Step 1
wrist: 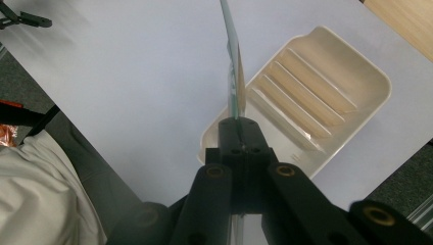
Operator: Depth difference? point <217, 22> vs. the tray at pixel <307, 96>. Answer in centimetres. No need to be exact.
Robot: 6 cm.
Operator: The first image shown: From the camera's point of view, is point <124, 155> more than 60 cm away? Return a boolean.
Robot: False
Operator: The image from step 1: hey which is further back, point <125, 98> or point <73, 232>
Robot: Probably point <73, 232>.
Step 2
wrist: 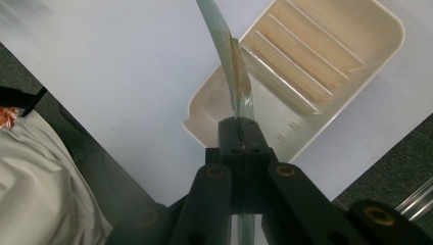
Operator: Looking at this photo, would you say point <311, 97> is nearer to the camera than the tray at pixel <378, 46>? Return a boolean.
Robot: False
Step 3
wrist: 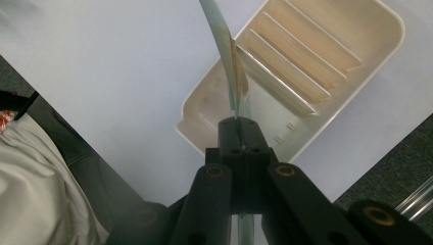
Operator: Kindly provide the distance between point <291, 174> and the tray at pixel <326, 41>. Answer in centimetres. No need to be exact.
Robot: Just about 25 cm.
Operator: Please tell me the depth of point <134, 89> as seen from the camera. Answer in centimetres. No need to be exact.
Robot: It's 36 cm away.
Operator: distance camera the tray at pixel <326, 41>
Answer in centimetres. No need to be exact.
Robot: I'd say 27 cm.
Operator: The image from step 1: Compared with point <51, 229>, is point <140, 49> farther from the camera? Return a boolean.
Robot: False
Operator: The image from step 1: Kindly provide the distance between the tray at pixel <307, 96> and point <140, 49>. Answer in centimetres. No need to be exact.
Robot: Just about 30 cm.
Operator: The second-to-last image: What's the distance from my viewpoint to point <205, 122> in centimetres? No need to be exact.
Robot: It's about 34 cm away.
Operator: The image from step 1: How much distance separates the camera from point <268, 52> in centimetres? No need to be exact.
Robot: The depth is 37 cm.
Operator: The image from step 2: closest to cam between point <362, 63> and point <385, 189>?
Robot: Pretty sure it's point <362, 63>.
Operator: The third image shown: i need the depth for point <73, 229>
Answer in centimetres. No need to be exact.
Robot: 50 cm, roughly.
